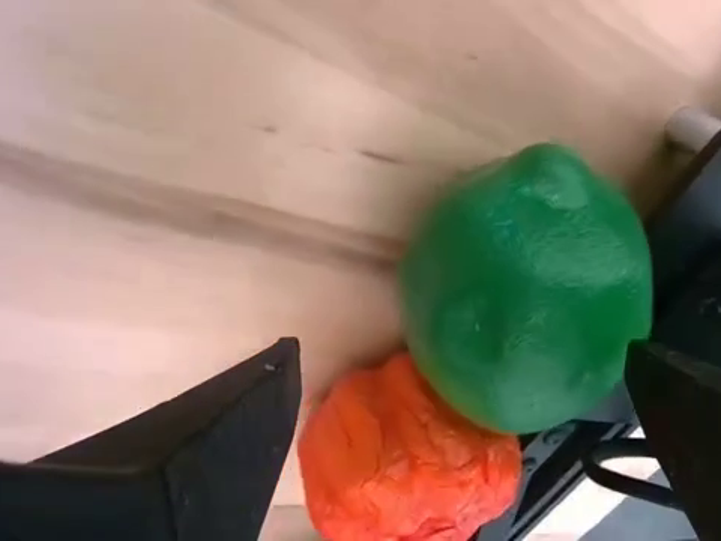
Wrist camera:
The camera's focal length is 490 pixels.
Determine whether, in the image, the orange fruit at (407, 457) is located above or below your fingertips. Below.
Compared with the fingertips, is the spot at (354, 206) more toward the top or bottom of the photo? Top.
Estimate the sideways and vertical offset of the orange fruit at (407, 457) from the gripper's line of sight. 1.6 centimetres to the left, 5.2 centimetres down.
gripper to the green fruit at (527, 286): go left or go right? Right.
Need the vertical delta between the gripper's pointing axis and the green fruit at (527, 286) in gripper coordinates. 1.3 centimetres up.
